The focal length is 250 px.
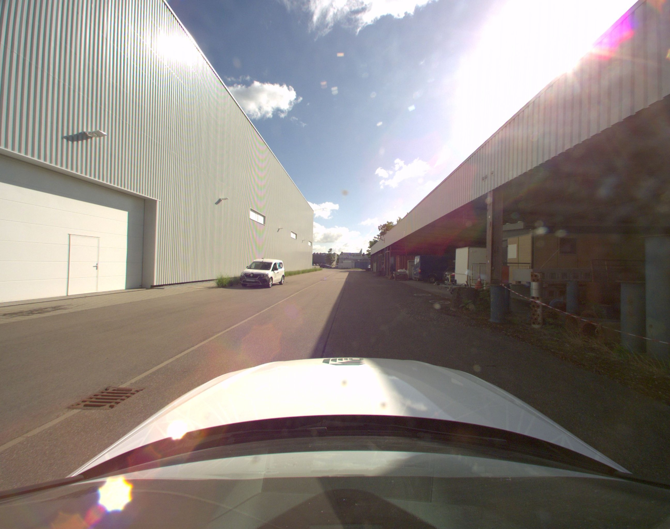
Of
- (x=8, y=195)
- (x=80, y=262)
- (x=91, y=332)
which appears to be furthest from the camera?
(x=80, y=262)

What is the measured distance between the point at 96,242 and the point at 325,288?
11237 mm

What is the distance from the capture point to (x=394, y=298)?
11.2 meters

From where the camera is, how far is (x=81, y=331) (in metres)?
5.34

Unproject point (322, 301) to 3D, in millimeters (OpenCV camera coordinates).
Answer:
(-733, 1601, 10565)

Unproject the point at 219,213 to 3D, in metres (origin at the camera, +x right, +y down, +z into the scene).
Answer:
(-8.84, -3.57, 18.37)

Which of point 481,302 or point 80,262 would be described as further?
point 80,262

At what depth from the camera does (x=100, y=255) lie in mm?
10455

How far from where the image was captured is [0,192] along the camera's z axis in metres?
7.44

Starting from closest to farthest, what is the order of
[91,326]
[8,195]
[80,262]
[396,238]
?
[91,326]
[8,195]
[80,262]
[396,238]

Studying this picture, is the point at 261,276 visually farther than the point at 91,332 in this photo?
Yes

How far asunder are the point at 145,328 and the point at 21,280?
6154 mm

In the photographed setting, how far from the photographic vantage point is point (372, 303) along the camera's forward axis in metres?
9.87

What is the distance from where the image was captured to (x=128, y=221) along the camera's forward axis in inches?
460

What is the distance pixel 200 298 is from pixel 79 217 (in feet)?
17.5

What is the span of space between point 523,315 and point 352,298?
637cm

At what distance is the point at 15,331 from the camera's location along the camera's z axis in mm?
5108

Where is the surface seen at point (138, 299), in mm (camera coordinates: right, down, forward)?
(-7396, 1339, 9236)

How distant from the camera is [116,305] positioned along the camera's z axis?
26.7ft

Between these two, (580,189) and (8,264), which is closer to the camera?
(8,264)

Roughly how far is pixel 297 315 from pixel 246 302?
10.7 ft

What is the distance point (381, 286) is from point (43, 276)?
15999 mm

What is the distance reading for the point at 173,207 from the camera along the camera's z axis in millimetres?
13815
